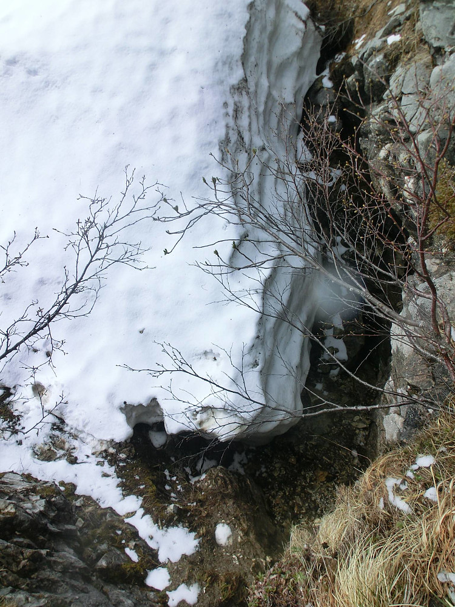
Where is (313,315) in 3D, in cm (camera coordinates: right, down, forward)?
(107, 15, 492)

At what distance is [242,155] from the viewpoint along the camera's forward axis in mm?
4566

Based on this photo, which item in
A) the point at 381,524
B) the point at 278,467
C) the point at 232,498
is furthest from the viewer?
the point at 278,467

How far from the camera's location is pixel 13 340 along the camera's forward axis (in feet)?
13.3

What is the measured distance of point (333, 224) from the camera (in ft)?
12.3

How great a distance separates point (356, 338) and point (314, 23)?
460 centimetres

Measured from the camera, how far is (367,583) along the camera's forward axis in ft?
8.43

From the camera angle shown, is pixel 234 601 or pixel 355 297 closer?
pixel 234 601

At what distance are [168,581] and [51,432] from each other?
1.68 m

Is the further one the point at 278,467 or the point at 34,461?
the point at 278,467

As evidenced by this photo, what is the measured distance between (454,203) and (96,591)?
4305 mm

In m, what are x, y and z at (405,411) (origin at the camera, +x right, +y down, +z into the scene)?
(1.70, 1.03, 3.77)

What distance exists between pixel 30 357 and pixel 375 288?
420 cm

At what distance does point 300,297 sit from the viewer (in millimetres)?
4543

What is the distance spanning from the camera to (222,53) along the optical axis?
4812 millimetres

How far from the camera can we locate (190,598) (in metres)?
3.03

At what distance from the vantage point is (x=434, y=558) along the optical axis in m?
2.46

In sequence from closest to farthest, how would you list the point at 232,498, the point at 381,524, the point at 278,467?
the point at 381,524 < the point at 232,498 < the point at 278,467

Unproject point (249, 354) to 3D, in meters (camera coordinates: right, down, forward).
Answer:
(0.20, 0.48, 3.71)

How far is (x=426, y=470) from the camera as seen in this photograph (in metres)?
2.93

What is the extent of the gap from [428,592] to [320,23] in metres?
6.82

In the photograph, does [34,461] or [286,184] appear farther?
[286,184]

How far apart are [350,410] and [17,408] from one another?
3627 mm
